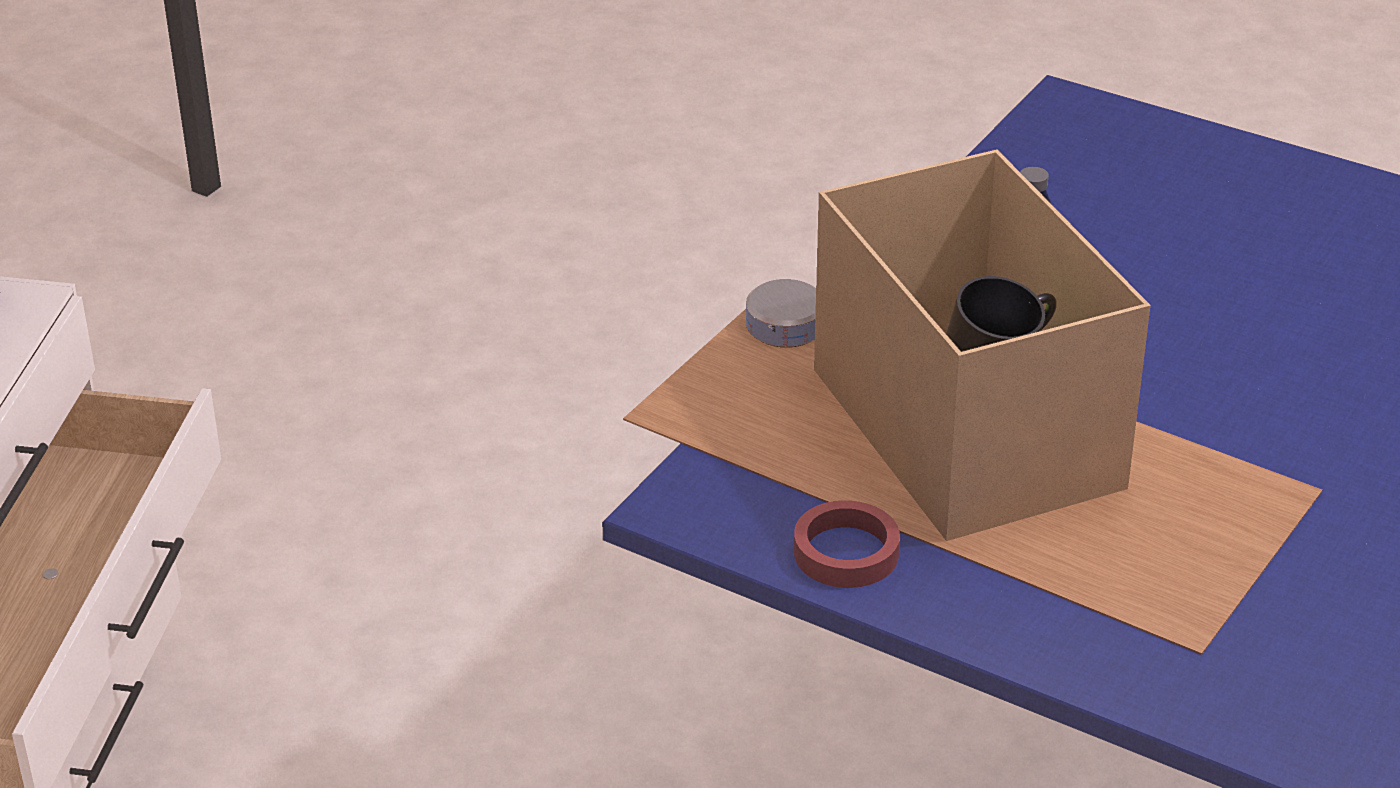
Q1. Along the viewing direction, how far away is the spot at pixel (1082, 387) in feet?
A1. 7.9 feet

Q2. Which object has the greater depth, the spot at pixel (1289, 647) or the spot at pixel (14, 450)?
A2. the spot at pixel (14, 450)

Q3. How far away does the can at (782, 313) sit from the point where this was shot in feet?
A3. 8.9 feet

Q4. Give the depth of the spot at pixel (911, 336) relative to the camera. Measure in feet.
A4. 7.9 feet

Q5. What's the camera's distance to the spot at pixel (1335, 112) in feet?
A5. 15.3 feet

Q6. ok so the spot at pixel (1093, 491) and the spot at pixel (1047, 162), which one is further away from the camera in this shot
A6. the spot at pixel (1047, 162)

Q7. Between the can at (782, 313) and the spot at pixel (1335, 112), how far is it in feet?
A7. 7.4 feet

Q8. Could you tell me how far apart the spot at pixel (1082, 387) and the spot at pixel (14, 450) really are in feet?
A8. 4.2 feet

